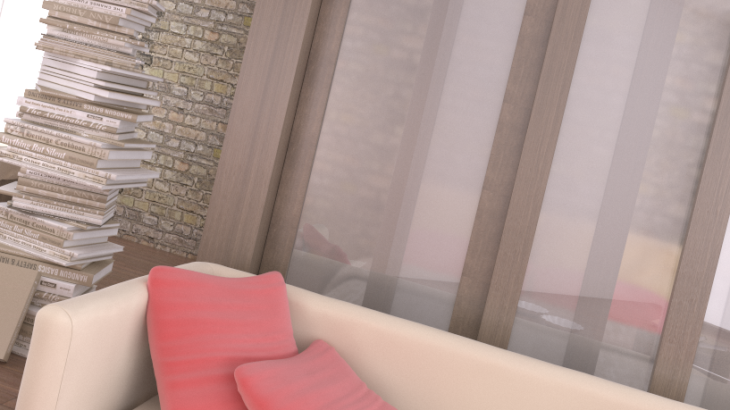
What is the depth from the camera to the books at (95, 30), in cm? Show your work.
Opposite edges: (40, 18), (135, 39)
Actual span parallel to the image plane ≈ 45.6 cm
Apparent span = sqrt((135 - 40)^2 + (39 - 18)^2) = 97 px
Focal length ≈ 790 px
Depth = focal length * actual span / apparent span = 790 * 45.6 / 97 = 371.4 cm
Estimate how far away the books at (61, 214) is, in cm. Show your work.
Opposite edges: (10, 204), (114, 213)
Actual span parallel to the image plane ≈ 48.8 cm
Apparent span = sqrt((114 - 10)^2 + (213 - 204)^2) = 104 px
Depth = focal length * actual span / apparent span = 790 * 48.8 / 104 = 370.7 cm
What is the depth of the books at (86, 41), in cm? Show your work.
Opposite edges: (47, 30), (143, 51)
Actual span parallel to the image plane ≈ 46.0 cm
Apparent span = sqrt((143 - 47)^2 + (51 - 30)^2) = 98 px
Depth = focal length * actual span / apparent span = 790 * 46.0 / 98 = 370.8 cm
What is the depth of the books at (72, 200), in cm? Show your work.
Opposite edges: (16, 193), (116, 199)
Actual span parallel to the image plane ≈ 47.3 cm
Apparent span = sqrt((116 - 16)^2 + (199 - 193)^2) = 100 px
Depth = focal length * actual span / apparent span = 790 * 47.3 / 100 = 373.7 cm
